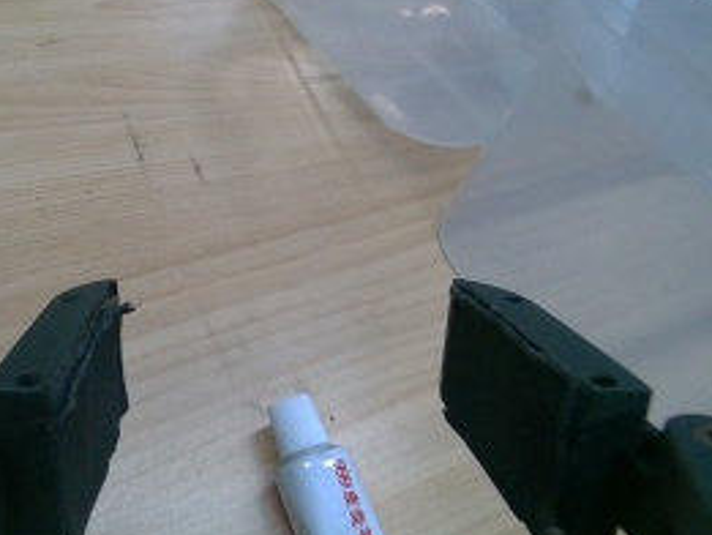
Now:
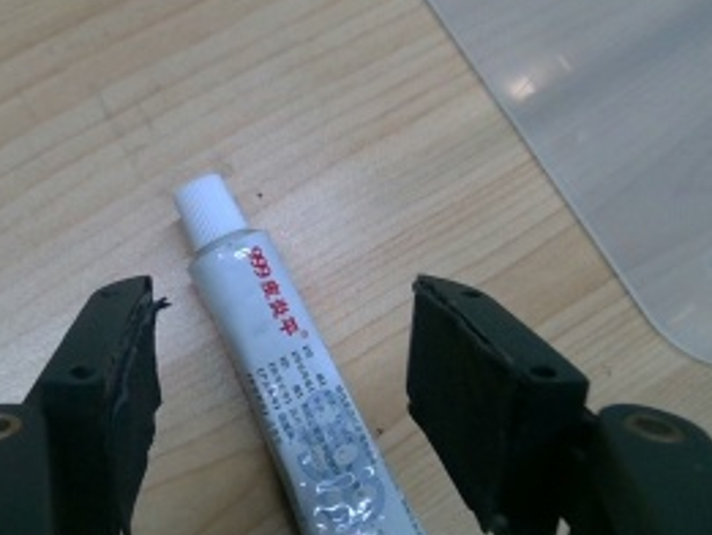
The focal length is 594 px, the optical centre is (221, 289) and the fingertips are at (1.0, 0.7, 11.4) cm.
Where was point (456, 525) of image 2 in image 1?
out of view
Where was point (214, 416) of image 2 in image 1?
out of view
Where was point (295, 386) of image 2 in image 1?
out of view
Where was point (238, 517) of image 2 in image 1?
out of view
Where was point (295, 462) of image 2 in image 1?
out of view
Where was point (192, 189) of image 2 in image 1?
[286, 404]
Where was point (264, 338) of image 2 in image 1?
out of view
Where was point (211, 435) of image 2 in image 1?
out of view
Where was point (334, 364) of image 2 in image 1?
out of view
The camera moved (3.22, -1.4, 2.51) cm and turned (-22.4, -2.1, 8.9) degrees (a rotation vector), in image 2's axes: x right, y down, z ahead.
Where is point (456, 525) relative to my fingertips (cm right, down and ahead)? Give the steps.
Match in image 1: out of view, so can't triangulate
Estimated depth ≈ 14.6 cm
Right of the camera = (x - centre x) · depth / focal length = (456 - 221) · 14.6 / 594 = 5.8 cm
Down from the camera = (y - centre y) · depth / focal length = (525 - 289) · 14.6 / 594 = 5.8 cm
From the fingertips = (right, down, depth) - fingertips = (5.8, 5.8, 14.6) - (1.0, 0.7, 11.4) = (4.8, 5.1, 3.2) cm
Is that point where the fingertips would close? no
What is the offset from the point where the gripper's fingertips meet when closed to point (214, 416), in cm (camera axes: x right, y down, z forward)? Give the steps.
Match in image 1: out of view, so can't triangulate
Estimated depth ≈ 15.0 cm
Right of the camera = (x - centre x) · depth / focal length = (214 - 221) · 15.0 / 594 = -0.2 cm
Down from the camera = (y - centre y) · depth / focal length = (416 - 289) · 15.0 / 594 = 3.2 cm
From the fingertips = (right, down, depth) - fingertips = (-0.2, 3.2, 15.0) - (1.0, 0.7, 11.4) = (-1.2, 2.5, 3.6) cm
Is that point where the fingertips would close? no
